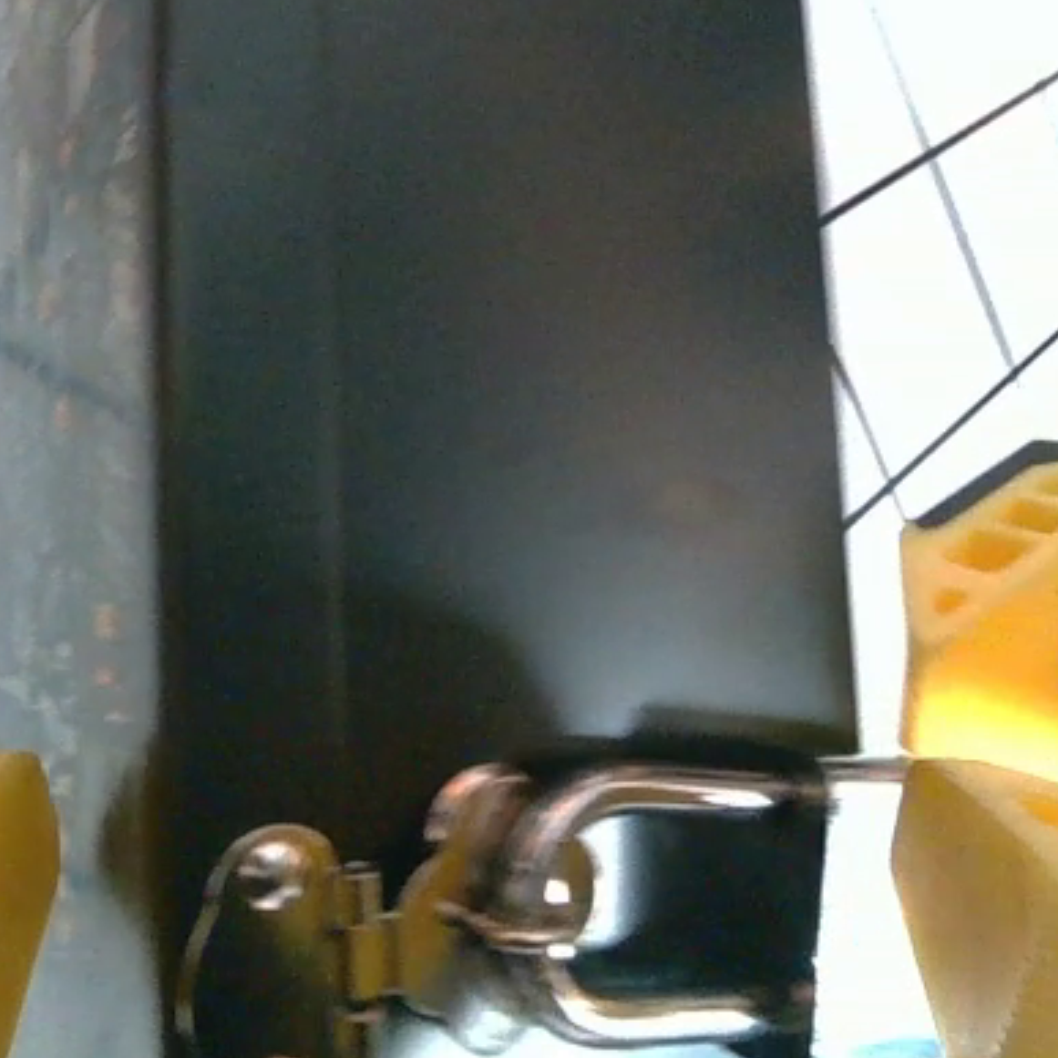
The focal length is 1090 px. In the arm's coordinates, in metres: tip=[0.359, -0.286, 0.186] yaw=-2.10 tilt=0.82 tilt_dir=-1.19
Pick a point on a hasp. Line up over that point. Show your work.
Hasp: at (307, 933)
Spot straight below the gripper: (475, 810)
Gap right in the image ≈ -0.015 m
Gap up in the image ≈ -0.009 m
Image right, in the arm's axes = (cos(yaw), sin(yaw)) = (cos(-2.10), sin(-2.10)) = (-0.505, -0.863)
Image up, in the arm's axes = (-sin(yaw), cos(yaw)) = (0.863, -0.505)
Move = gap right × image right + gap up × image up = -0.015 × (-0.505, -0.863) + (-0.009) × (0.863, -0.505) = (0.000, 0.017) m
New position = tip + move = (0.359, -0.286) + (0.000, 0.017) = (0.359, -0.269) m
Distance to move = √(0.000² + 0.017²) = 0.017 m
Lined up already (within 0.02 m)? 0.017 < 0.02, so yes
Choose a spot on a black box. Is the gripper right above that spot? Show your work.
Black box: at (493, 302)
Spot straight below the gripper: (475, 810)
Gap right in the image ≈ 0.003 m
Gap up in the image ≈ 0.046 m
Image right, in the arm's axes = (cos(yaw), sin(yaw)) = (cos(-2.10), sin(-2.10)) = (-0.505, -0.863)
Image up, in the arm's axes = (-sin(yaw), cos(yaw)) = (0.863, -0.505)
Move = gap right × image right + gap up × image up = 0.003 × (-0.505, -0.863) + 0.046 × (0.863, -0.505) = (0.038, -0.026) m
New position = tip + move = (0.359, -0.286) + (0.038, -0.026) = (0.397, -0.312) m
Distance to move = √(0.038² + (-0.026)²) = 0.046 m
Lined up (within 0.02 m)? 0.046 ≥ 0.02, so no
